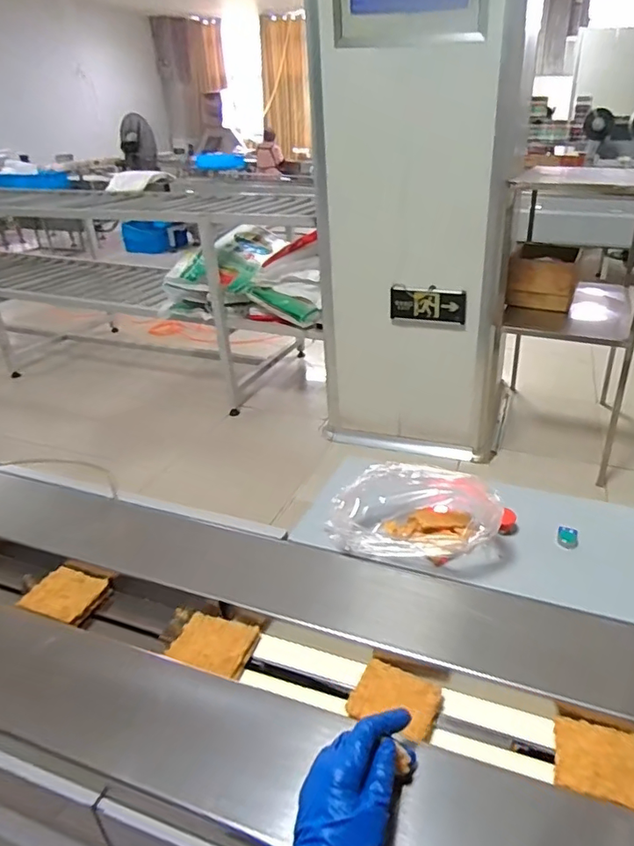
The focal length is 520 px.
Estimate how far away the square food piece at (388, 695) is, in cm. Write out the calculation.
Edges: (356, 684), (438, 718)
Actual size ≈ 9.6 cm
Size in the image = √((438 - 356)² + (718 - 684)²) = 89 px
Depth = focal length · actual size / size in the image = 520 · 9.6 / 89 = 56.1 cm
